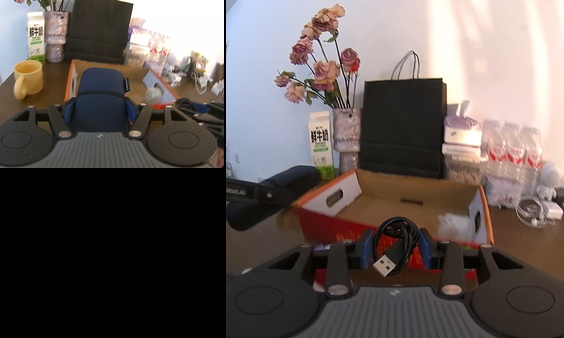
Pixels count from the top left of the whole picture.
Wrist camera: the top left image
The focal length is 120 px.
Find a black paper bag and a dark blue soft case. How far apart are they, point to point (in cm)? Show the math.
Black paper bag: pixel (99, 31), depth: about 50.0 cm
Dark blue soft case: pixel (101, 91), depth: about 14.0 cm
Offset in the image plane: about 18.9 cm
Depth offset = 50.0 - 14.0 = 36.0 cm
Distance = sqrt(offset in the image plane^2 + depth offset^2) = sqrt(18.9^2 + 36.0^2) = 40.7 cm
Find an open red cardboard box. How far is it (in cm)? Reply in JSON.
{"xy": [69, 86], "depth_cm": 28.5}
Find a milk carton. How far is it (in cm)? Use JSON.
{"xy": [36, 40], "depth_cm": 43.5}
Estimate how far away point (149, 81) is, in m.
0.475
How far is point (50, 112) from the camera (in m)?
0.084
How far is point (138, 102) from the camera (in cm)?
38.6
